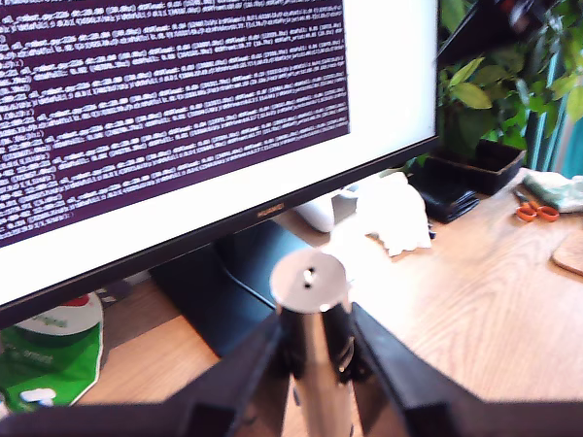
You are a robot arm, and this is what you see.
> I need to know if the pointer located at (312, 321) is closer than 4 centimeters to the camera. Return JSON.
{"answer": false}
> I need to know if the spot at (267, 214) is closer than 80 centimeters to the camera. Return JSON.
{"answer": true}
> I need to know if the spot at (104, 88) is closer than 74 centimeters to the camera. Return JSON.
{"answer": true}
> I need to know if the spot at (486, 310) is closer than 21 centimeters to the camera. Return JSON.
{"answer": false}
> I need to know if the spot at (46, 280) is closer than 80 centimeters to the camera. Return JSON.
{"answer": true}
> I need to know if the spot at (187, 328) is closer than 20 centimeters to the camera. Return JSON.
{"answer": false}
